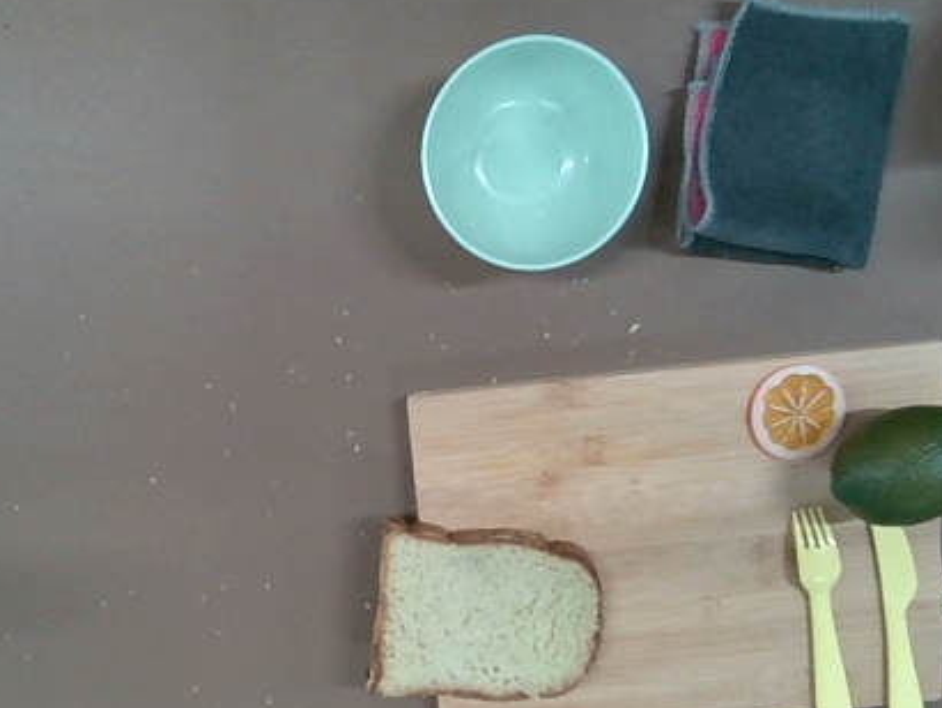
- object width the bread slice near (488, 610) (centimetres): 13.9
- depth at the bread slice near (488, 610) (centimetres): 55.4
